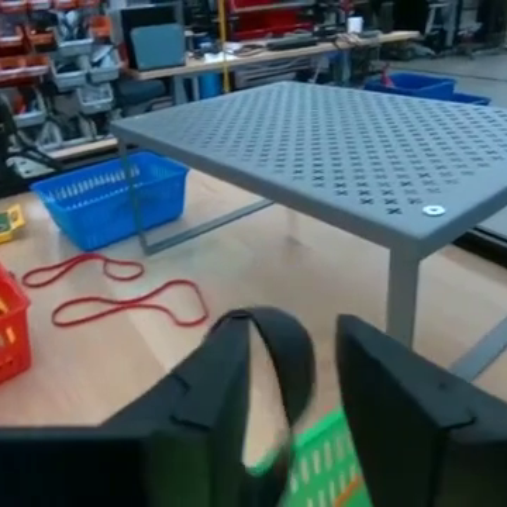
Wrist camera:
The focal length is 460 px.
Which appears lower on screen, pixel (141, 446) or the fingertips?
Pixel (141, 446).
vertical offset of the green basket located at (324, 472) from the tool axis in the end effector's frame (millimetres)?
111 mm down.
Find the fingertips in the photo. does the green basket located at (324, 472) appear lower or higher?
Lower.
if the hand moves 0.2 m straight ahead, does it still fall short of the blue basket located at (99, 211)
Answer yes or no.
Yes.
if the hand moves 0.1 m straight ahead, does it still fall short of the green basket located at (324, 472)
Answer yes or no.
No.
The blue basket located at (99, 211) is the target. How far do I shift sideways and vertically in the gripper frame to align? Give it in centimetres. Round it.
16 cm left / 7 cm down.
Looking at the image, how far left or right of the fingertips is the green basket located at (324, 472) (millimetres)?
25 mm right.
